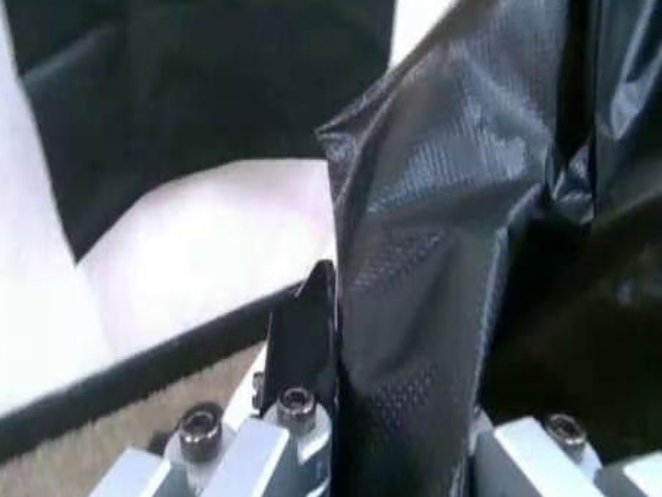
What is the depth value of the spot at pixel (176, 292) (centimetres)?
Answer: Looks like 49.6 centimetres.
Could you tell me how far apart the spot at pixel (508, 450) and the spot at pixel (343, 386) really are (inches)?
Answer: Looks like 1.5 inches.
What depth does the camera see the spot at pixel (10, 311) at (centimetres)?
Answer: I'd say 39.8 centimetres.
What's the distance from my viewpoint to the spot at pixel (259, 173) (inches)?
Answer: Depth: 18.9 inches.
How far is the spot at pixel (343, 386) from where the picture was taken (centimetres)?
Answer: Roughly 10.4 centimetres.
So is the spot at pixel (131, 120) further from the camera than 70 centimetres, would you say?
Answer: no
